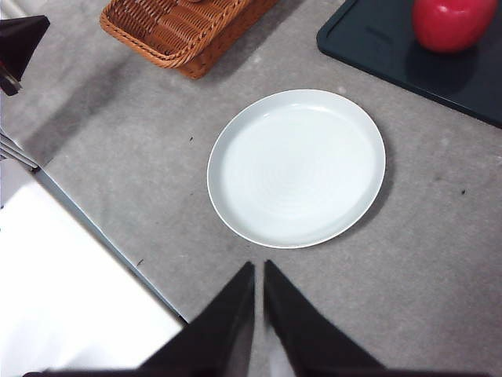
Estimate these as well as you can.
To remove the red tomato seen at (447,25) from the shot by discarding one half, right or left, which half goes? Answer: Right.
Is the dark tray seen at (369,34) neither left of the centre nor in the exact middle of the photo? Answer: Yes.
